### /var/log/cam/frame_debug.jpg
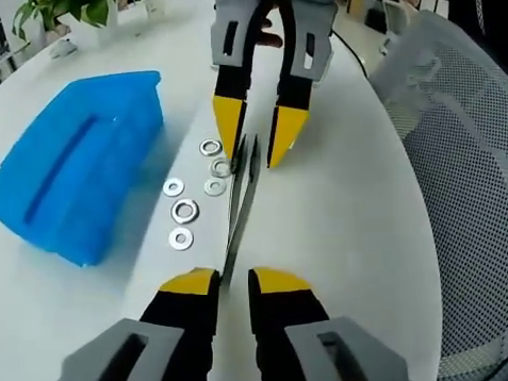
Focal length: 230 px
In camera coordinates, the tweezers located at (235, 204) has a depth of 0.157 m.
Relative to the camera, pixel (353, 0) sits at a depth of 3.271 m.
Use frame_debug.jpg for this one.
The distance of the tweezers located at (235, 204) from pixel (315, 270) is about 0.071 m.
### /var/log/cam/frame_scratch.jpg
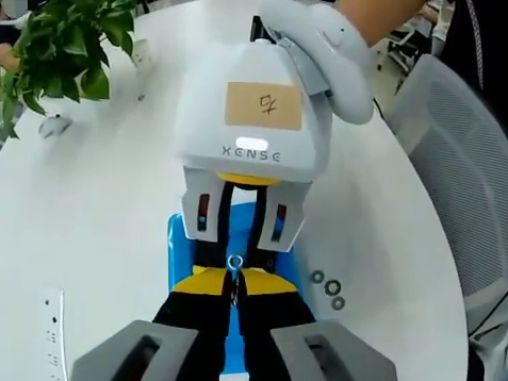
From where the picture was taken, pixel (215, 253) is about 0.158 m away.
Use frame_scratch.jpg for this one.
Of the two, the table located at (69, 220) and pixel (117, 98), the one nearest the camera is the table located at (69, 220).
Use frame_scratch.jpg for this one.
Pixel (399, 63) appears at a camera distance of 1.686 m.
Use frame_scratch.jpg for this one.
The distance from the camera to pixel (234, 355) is 0.192 m.
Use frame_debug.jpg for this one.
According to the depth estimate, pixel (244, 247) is 0.140 m from the camera.
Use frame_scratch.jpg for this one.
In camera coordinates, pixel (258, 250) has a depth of 0.158 m.
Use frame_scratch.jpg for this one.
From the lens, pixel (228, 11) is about 0.805 m away.
